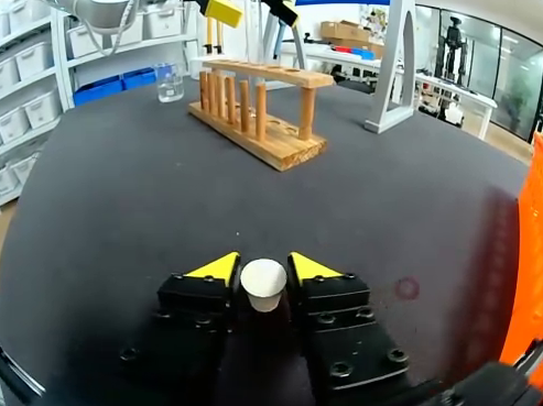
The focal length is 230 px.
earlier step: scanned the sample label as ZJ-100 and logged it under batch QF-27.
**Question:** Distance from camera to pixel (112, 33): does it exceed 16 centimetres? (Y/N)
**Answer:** Y

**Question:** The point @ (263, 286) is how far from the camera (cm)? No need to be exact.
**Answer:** 10 centimetres

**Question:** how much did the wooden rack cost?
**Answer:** can't tell from the photo

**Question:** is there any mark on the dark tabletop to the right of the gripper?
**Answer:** yes, there's a faint reddish round mark on it.

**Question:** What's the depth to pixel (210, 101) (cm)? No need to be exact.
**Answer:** 30 centimetres

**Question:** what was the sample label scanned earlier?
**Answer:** ZJ-100

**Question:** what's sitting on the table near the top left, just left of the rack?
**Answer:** it's a clear glass beaker.

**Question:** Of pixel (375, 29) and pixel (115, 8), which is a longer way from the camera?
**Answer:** Pixel (375, 29)

